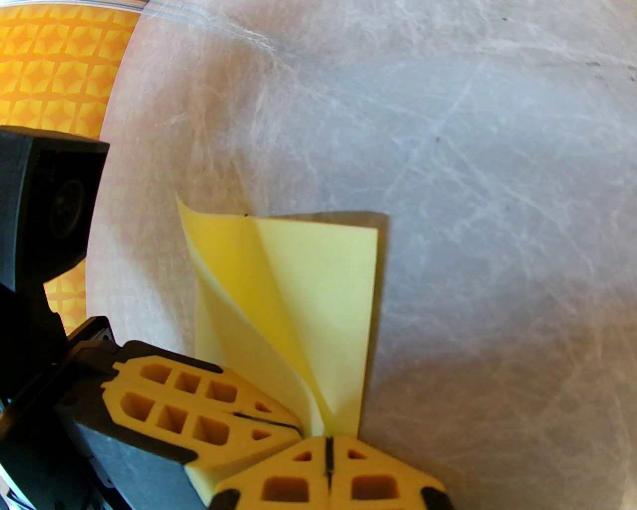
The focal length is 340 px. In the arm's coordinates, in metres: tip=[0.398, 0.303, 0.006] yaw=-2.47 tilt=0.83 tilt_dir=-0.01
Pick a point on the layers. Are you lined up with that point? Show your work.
Layers: at (324, 298)
Spot straight below the gripper: (338, 436)
Offset right in the image ≈ -0.001 m
Offset up in the image ≈ 0.042 m
Image right, in the arm's axes = (cos(yaw), sin(yaw)) = (cos(-2.47), sin(-2.47)) = (-0.783, -0.622)
Image up, in the arm's axes = (-sin(yaw), cos(yaw)) = (0.622, -0.783)
Move = offset right × image right + offset up × image up = -0.001 × (-0.783, -0.622) + 0.042 × (0.622, -0.783) = (0.027, -0.032) m
New position = tip + move = (0.398, 0.303) + (0.027, -0.032) = (0.425, 0.271) m
Distance to move = √(0.027² + (-0.032)²) = 0.042 m
Lined up (within 0.02 m)? 0.042 ≥ 0.02, so no
